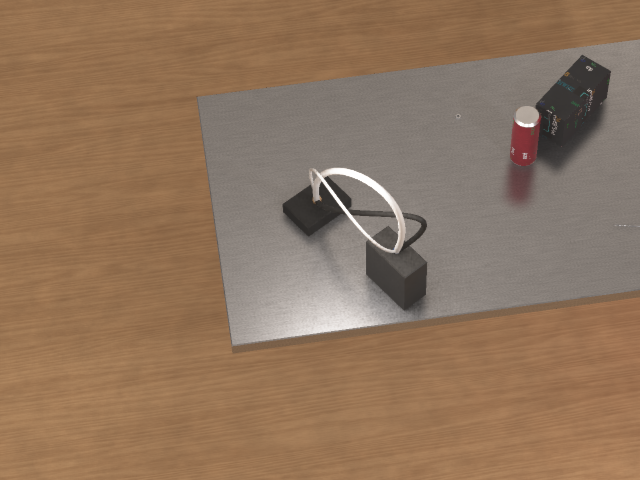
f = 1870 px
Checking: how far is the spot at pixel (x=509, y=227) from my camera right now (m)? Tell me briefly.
Relative to the camera, the spot at pixel (x=509, y=227) sits at a depth of 3.64 m.
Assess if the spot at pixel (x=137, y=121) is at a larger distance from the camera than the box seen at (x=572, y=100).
yes
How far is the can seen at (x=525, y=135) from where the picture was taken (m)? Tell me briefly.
From where the picture was taken, the can seen at (x=525, y=135) is about 3.64 m away.
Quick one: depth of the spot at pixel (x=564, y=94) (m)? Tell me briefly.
The estimated depth of the spot at pixel (x=564, y=94) from the camera is 3.72 m.
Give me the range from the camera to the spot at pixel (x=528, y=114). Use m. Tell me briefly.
The distance from the camera to the spot at pixel (x=528, y=114) is 3.63 m.
